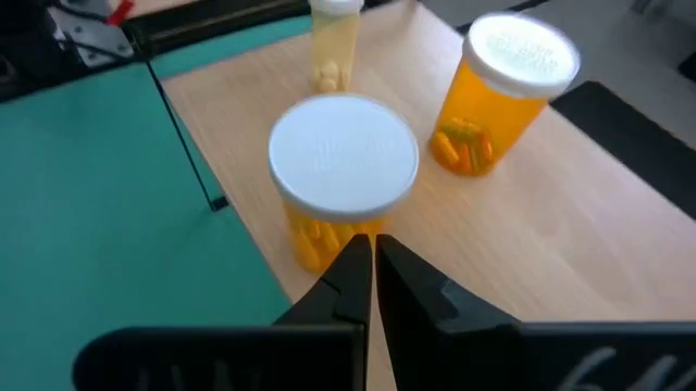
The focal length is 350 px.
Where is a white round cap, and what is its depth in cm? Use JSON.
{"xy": [342, 146], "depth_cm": 10.6}
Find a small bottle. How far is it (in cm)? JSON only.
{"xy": [518, 68], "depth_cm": 13.2}
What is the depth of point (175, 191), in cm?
33.1
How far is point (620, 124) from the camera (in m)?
1.578
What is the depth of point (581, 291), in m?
0.158
